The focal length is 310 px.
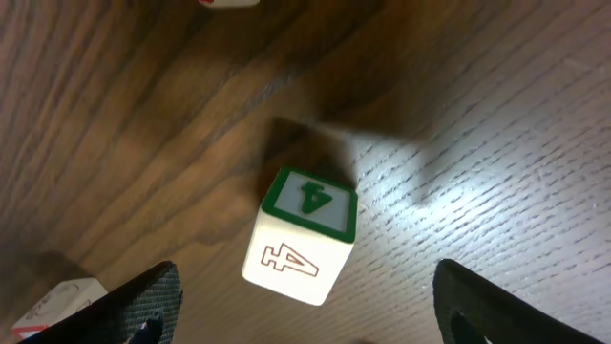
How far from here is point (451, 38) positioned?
0.282 feet

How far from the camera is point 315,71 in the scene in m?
0.097

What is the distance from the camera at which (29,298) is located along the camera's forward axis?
0.654ft

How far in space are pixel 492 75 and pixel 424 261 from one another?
73 mm

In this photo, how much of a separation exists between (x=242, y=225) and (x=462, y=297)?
0.088m

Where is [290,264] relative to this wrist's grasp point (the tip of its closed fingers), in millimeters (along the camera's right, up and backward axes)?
(-4, 6, -1)

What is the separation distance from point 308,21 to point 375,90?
0.029 metres

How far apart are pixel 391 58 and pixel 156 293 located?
3.64 inches

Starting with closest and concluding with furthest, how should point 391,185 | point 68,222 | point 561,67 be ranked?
1. point 561,67
2. point 391,185
3. point 68,222

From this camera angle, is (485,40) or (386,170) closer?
(485,40)

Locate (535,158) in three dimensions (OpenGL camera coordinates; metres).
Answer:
(0.073, 0.004, -0.097)

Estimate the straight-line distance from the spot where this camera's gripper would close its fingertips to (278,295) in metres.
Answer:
0.063

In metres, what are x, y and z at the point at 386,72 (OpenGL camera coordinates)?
(0.025, 0.030, -0.093)

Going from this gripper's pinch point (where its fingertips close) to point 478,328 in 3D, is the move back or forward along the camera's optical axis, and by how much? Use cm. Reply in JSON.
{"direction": "back", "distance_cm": 2.7}

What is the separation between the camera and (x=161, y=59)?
0.105 m

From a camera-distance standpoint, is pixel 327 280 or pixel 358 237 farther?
pixel 358 237

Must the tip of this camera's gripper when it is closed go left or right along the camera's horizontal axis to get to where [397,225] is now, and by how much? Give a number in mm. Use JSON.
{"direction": "right", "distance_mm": 37}

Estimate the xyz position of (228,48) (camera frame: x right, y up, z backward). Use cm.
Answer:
(-2.4, 3.9, -9.9)

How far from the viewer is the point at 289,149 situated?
11.2 centimetres

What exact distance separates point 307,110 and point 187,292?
12.1 cm

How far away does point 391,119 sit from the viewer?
0.328 feet

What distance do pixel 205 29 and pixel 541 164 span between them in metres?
0.115

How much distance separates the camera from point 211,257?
0.147 m

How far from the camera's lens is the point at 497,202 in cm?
10.6

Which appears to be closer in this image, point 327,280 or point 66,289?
point 327,280

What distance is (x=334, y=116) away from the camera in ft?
0.338

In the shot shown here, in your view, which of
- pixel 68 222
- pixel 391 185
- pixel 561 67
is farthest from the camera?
pixel 68 222
